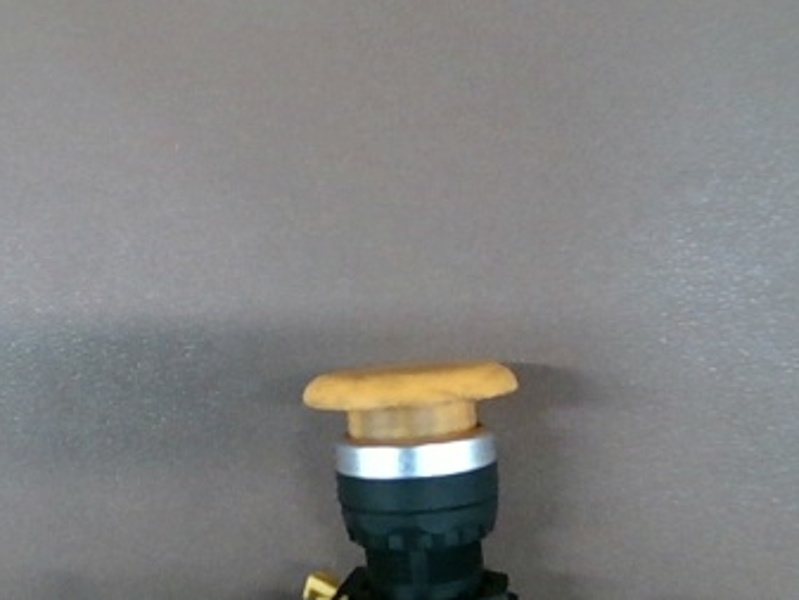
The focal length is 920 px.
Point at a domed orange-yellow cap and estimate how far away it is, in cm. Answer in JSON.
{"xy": [408, 399], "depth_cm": 15.6}
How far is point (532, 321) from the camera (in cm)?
18.3
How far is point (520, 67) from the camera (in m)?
0.19
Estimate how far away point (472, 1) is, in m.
0.19
